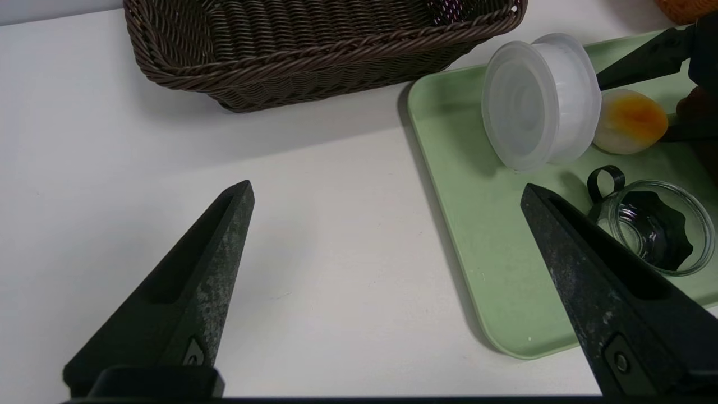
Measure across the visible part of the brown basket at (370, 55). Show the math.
Real span ≈ 26.3 cm
Edge pixels: (135, 55), (460, 55)
Apparent span = 460 - 135 = 325 px
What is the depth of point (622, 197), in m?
0.278
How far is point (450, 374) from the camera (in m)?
0.282
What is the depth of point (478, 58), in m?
0.383
